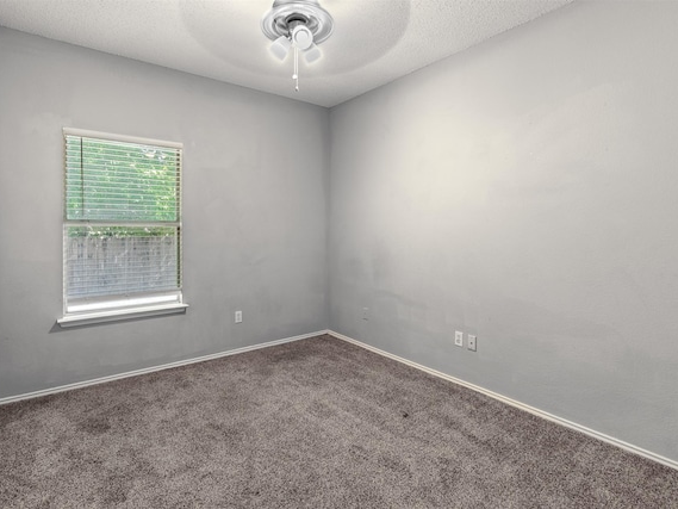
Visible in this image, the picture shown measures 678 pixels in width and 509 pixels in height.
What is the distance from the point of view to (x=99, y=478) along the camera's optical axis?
6.07ft

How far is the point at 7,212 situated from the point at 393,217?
301 cm

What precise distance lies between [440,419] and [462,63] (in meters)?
2.61

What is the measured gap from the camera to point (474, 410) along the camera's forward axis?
264 centimetres

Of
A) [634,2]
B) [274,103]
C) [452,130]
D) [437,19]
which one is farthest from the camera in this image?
[274,103]

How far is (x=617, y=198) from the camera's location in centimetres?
223

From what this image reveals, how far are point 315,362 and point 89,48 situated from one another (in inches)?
124

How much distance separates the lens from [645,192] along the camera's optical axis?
2.13 meters

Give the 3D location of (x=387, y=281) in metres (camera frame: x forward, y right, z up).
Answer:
(3.73, 0.47, -0.27)

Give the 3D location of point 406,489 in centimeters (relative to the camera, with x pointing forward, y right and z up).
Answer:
(183, 32, -111)

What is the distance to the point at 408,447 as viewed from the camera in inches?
86.0

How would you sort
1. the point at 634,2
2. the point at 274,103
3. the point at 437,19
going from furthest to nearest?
the point at 274,103, the point at 437,19, the point at 634,2

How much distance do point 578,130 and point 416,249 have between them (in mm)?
1492

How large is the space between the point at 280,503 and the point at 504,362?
6.09ft

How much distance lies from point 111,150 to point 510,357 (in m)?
3.42

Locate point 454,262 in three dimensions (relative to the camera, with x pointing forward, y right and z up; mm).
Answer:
(3123, 928, -68)

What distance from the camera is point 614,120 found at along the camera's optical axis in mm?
2226

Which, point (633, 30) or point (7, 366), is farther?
point (7, 366)

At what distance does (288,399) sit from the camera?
9.10ft

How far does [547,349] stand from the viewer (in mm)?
2570

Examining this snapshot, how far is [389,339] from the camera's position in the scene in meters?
3.75

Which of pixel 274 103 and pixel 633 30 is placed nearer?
pixel 633 30

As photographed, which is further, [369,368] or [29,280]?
[369,368]
